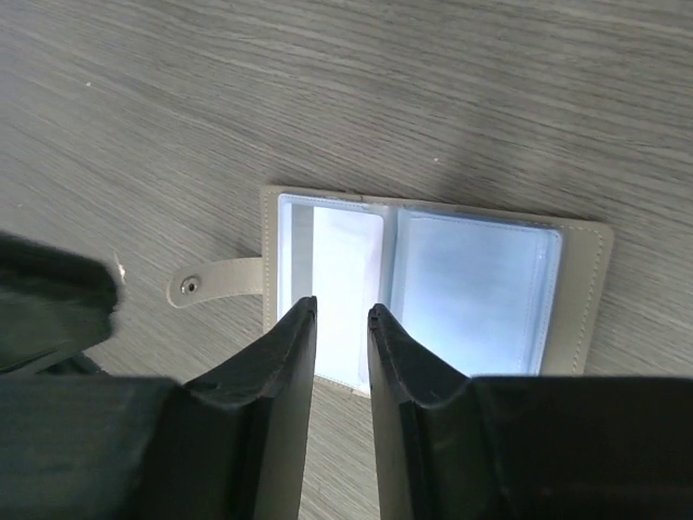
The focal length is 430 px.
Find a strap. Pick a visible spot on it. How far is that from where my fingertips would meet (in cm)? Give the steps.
Where the fingertips would meet: pixel (340, 310), depth ≈ 14.9 cm
Strap: pixel (236, 276), depth ≈ 23.2 cm
Ahead = object depth − fingertip depth = 23.2 − 14.9 = 8.3 cm
Right of the fingertips ≈ -5.8 cm
Down from the fingertips ≈ -0.9 cm
Straight-line distance = √(ahead² + right² + down²) = √(8.3² + (-5.8)² + (-0.9)²) = 10.2 cm
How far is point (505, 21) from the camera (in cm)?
15.7
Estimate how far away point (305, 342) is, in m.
0.108
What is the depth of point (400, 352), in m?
0.095
